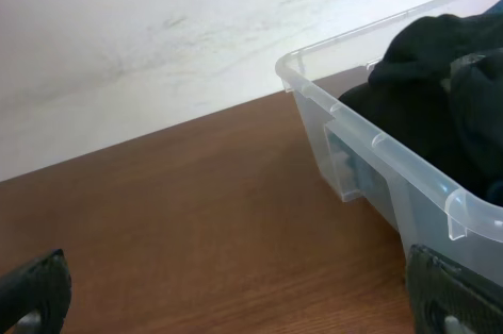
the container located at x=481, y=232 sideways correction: Right: 4 in
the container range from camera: 5 in
